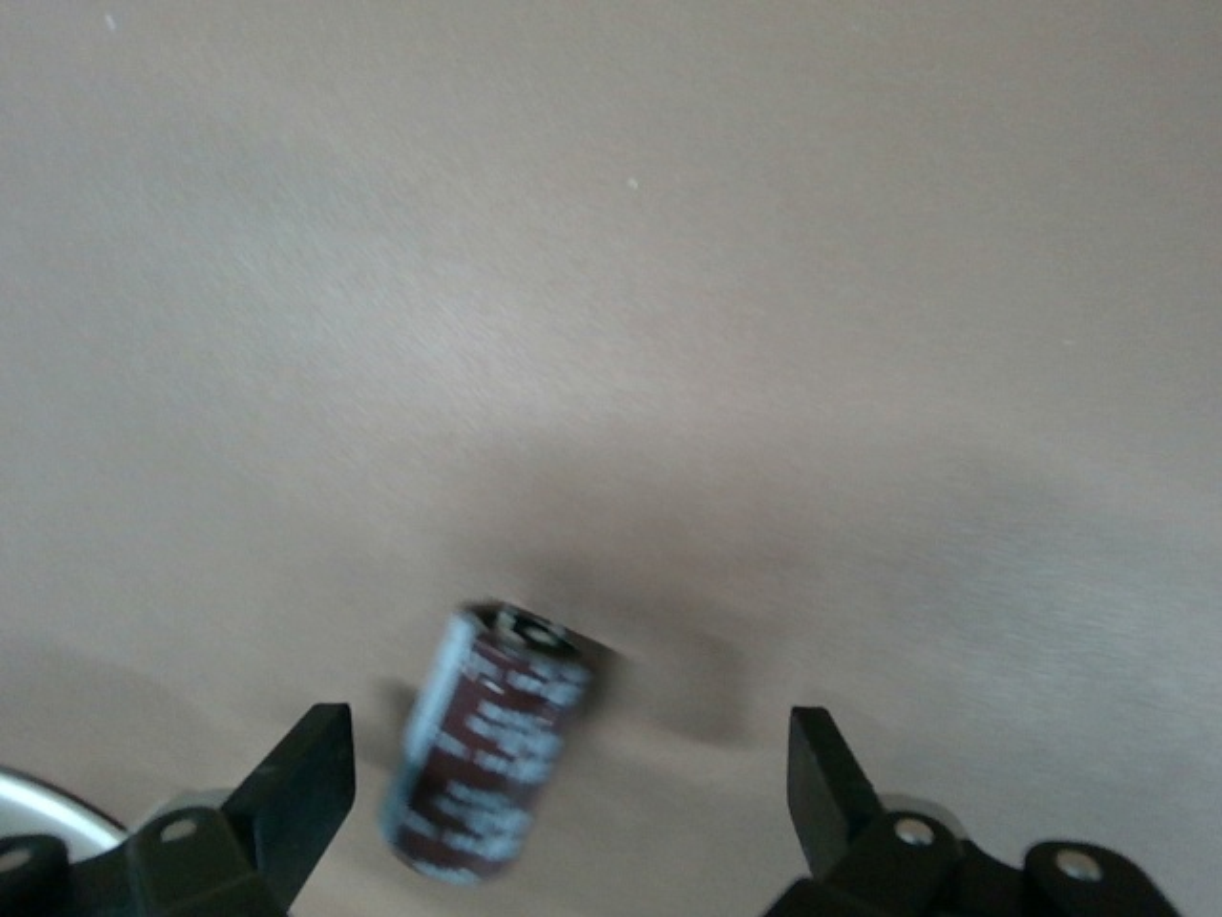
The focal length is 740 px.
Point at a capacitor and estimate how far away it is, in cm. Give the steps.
Position in the image: (484, 742)
Endpoints: (428, 873), (534, 613)
Apparent size = √((534 - 428)² + (873 - 613)²) = 281 px
Physical size ≈ 5.2 cm
Depth = focal length × physical size / apparent size = 740 × 5.2 / 281 = 13.7 cm
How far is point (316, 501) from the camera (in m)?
0.164
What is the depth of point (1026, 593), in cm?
15.8
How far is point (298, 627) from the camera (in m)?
0.165
